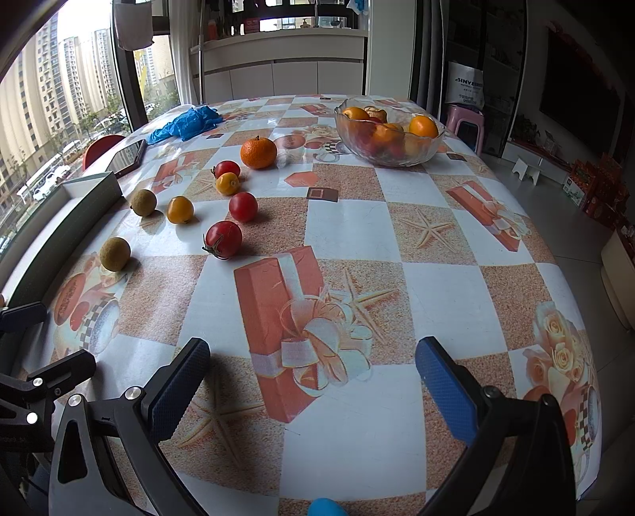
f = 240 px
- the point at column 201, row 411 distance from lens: 93 millimeters
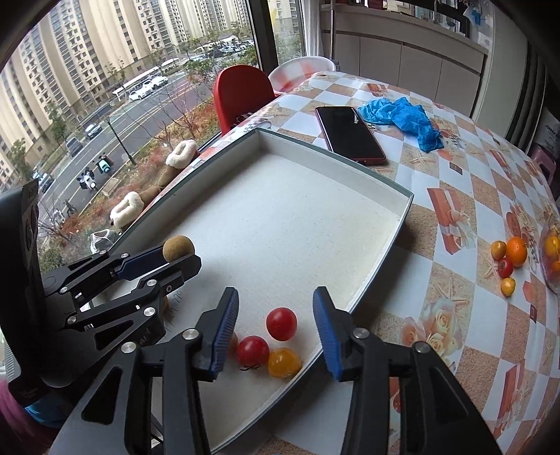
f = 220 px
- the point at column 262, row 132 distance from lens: 257 millimeters
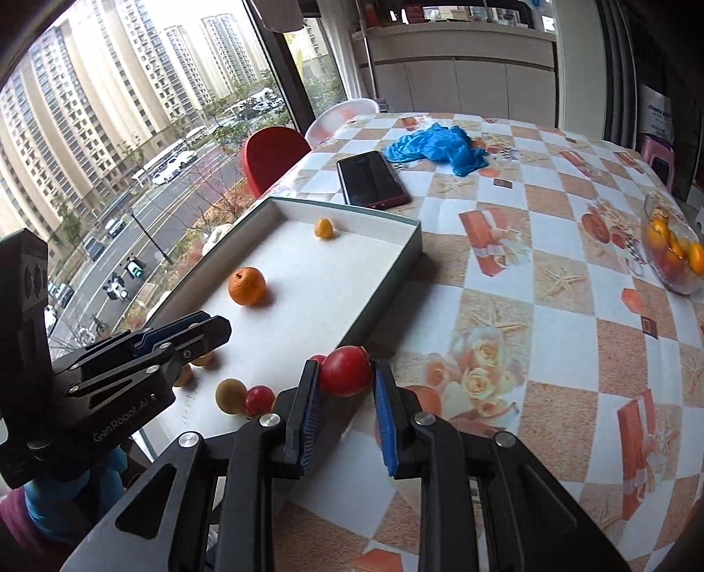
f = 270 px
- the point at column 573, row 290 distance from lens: 174 millimeters
